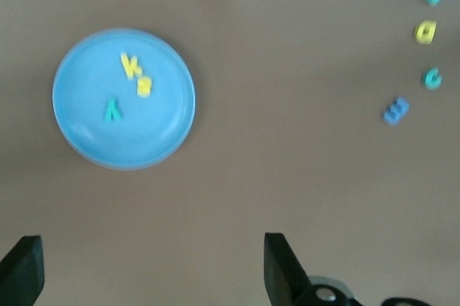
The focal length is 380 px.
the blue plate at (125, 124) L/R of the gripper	Left
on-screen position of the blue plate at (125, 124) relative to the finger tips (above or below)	Above
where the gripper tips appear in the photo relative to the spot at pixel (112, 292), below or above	Above
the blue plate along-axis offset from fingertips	38.4 centimetres
